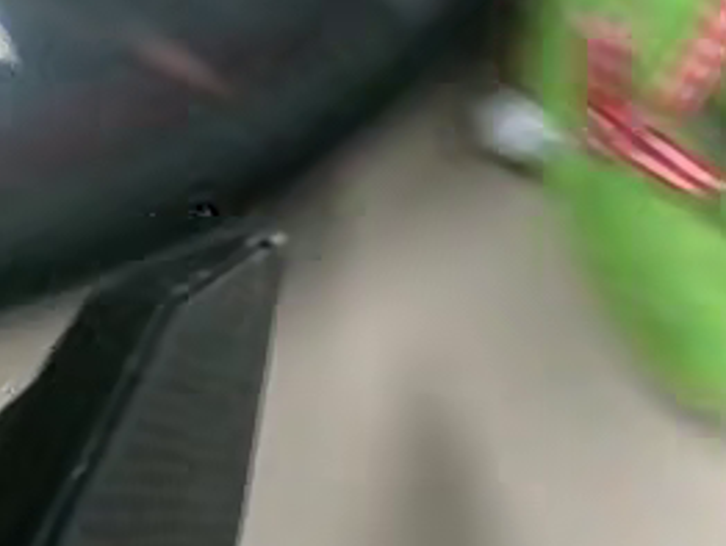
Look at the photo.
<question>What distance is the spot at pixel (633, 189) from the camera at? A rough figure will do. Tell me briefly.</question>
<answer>I'd say 16 centimetres.</answer>
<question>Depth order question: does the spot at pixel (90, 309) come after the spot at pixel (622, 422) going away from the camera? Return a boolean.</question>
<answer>False</answer>
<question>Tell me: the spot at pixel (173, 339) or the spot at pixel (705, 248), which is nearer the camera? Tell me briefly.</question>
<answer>The spot at pixel (173, 339) is nearer.</answer>
